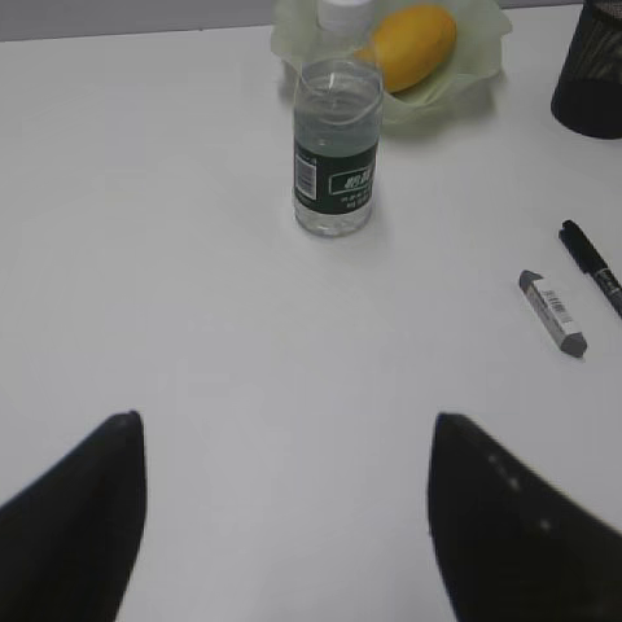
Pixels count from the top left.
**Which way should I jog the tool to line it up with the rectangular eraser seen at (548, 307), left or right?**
right

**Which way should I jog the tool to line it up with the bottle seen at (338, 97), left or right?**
right

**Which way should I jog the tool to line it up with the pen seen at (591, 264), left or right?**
right

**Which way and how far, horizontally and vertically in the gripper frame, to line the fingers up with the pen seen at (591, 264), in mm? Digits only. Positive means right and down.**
215, 67

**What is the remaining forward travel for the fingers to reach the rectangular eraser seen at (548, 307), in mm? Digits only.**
279

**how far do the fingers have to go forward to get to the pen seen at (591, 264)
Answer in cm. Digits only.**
31.9

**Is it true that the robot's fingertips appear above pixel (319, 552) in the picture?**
yes

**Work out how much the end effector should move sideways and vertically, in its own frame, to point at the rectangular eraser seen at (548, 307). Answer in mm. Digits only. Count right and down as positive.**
173, 83

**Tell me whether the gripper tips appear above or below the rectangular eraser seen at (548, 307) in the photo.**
below

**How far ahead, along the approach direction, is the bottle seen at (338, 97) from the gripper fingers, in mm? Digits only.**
310

